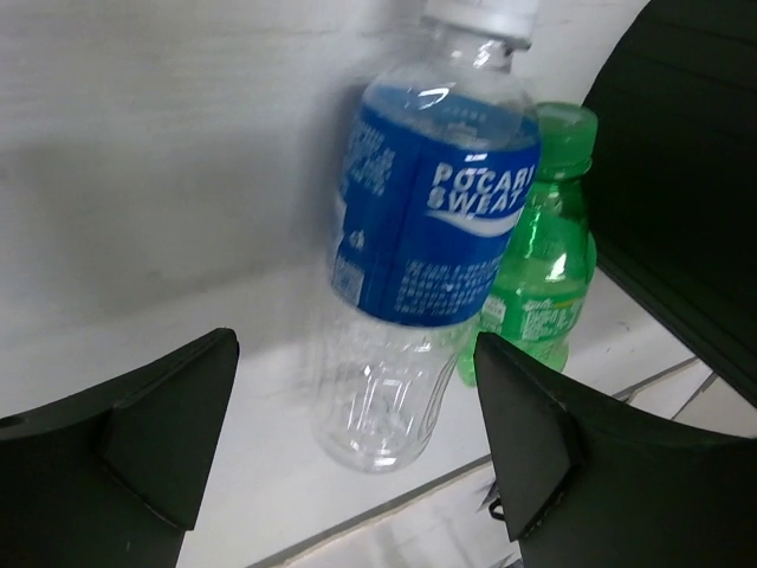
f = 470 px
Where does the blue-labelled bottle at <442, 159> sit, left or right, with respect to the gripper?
Right
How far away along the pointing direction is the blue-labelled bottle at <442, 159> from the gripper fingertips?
Around 0.03 meters
